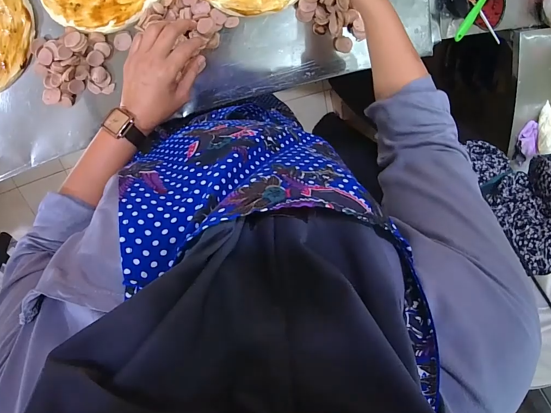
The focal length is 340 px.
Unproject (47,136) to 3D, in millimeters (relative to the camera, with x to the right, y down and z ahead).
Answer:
(-377, -107, 453)

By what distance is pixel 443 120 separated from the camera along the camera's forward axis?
35.0 cm

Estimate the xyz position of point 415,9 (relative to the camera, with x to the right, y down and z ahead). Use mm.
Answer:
(269, -342, 491)

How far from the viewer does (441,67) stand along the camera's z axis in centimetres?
122.8

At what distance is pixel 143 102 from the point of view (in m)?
0.35

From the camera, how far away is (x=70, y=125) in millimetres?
459

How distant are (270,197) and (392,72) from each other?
263mm

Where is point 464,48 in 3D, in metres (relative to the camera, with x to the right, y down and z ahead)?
(0.815, -0.612, 1.115)

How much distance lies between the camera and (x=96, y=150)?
0.34 metres

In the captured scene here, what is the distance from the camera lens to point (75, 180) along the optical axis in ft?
1.12

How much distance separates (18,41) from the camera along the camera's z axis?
1.131 feet

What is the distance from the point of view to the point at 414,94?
350mm

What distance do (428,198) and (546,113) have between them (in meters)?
0.87

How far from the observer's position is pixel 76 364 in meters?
0.13
